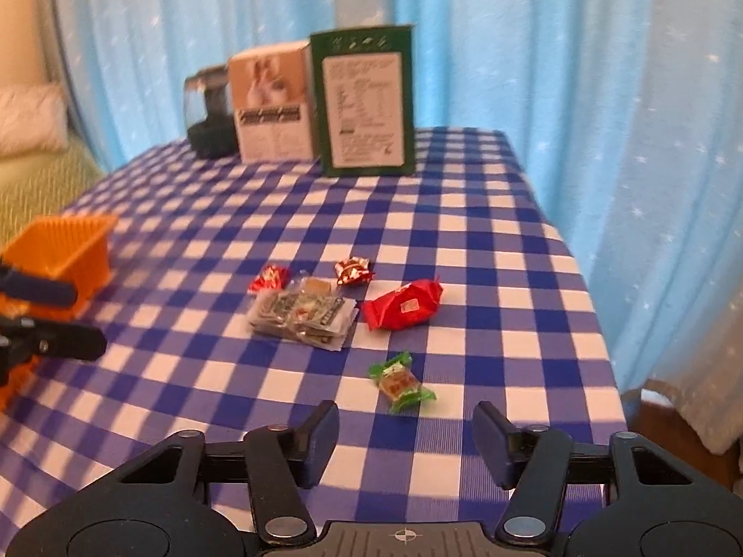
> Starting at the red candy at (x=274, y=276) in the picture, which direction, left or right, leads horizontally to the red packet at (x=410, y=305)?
right
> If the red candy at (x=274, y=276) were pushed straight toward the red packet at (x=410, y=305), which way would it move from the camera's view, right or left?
right
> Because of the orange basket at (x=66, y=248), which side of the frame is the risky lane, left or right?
left
